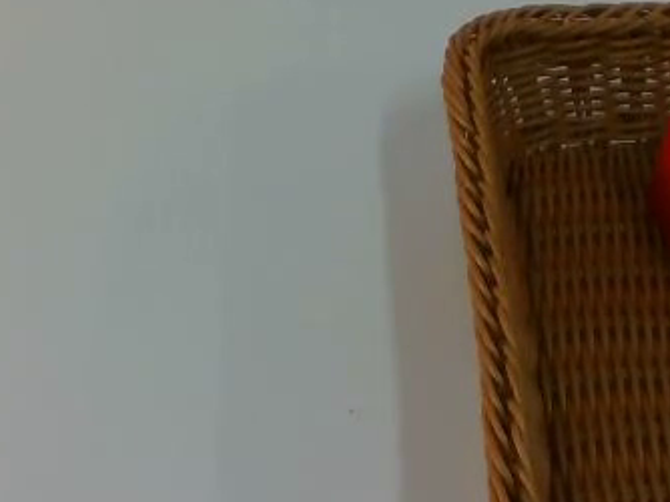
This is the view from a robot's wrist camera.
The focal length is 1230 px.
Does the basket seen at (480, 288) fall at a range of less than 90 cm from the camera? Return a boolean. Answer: true
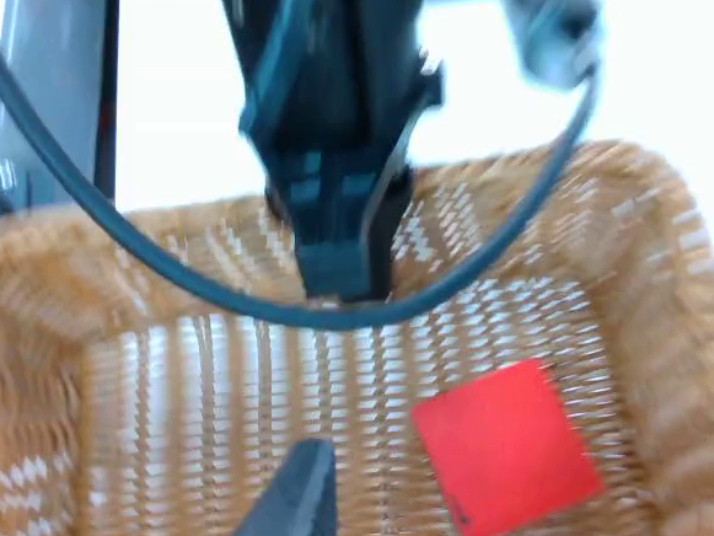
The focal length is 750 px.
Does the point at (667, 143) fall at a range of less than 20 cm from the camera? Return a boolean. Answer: false
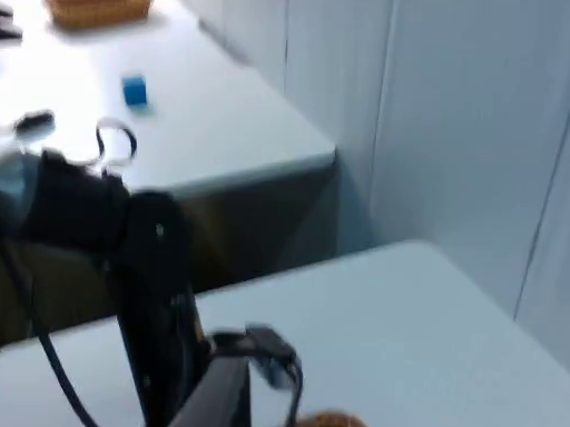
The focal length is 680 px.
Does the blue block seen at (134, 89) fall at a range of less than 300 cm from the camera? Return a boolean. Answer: true
